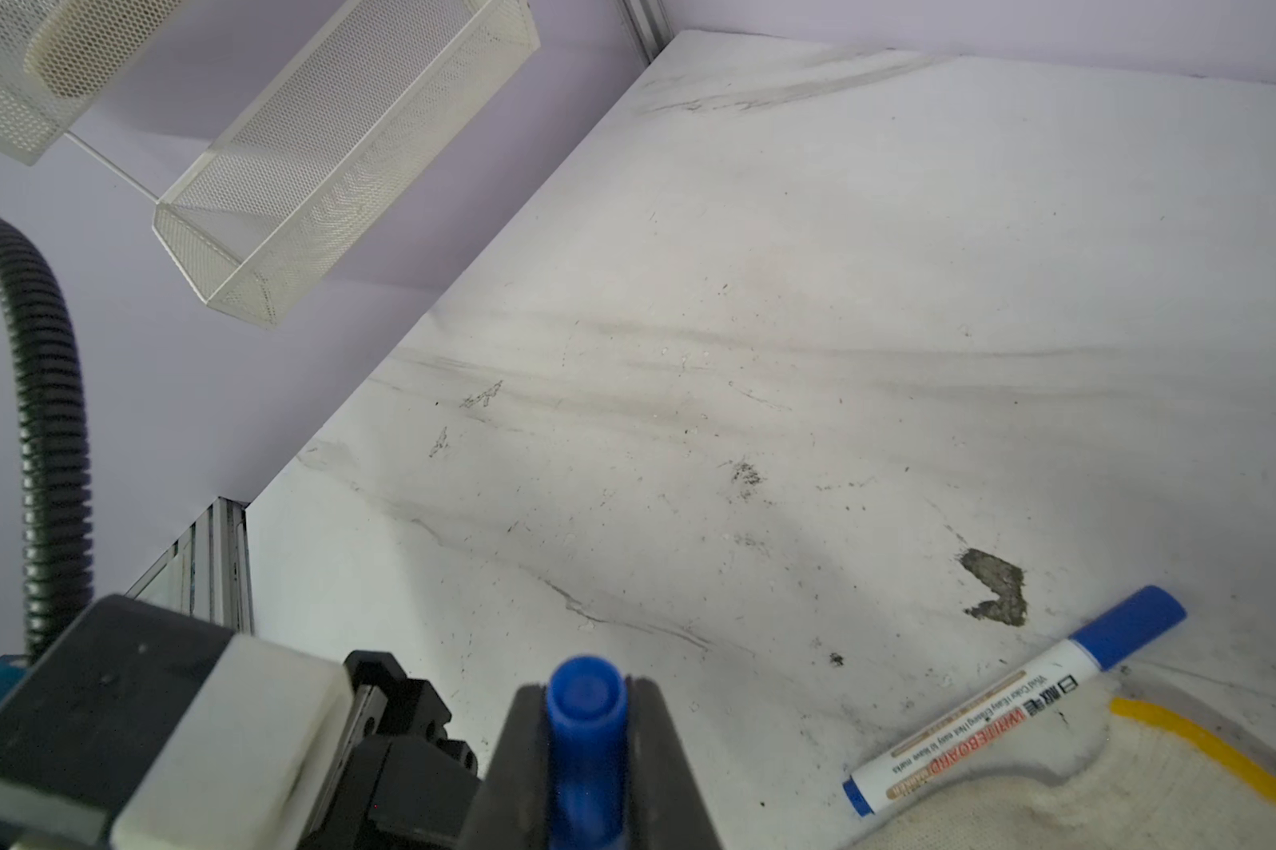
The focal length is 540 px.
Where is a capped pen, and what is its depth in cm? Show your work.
Pixel: (986, 703)
Edges: (850, 803), (1174, 598)
Span in the image = sqrt((1174 - 850)**2 + (803 - 598)**2) = 383 px
Real span ~ 13.8 cm
Depth = focal length * real span / span in the image = 540 * 13.8 / 383 = 19.5 cm
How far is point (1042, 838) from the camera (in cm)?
18.7
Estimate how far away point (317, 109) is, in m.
0.472
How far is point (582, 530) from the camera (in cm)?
35.7
